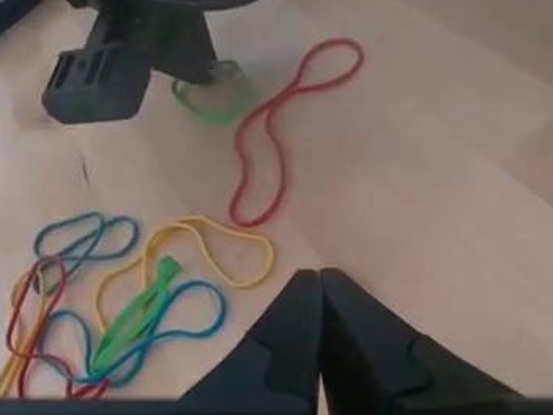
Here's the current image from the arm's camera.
the point at (29, 379) depth estimate (inches): 11.5
the point at (345, 215) z distance from camera (inches): 10.3
the point at (438, 332) / the point at (345, 215) distance (inches): 2.9
the point at (462, 324) depth (from camera) (inches): 8.3
the point at (114, 253) depth (inches): 12.4
the point at (114, 253)–the point at (29, 379) distance (inches): 3.4
line length the point at (462, 324) to the point at (404, 224) (inches): 2.1
greater camera distance (the point at (404, 224), the point at (503, 371)): point at (404, 224)
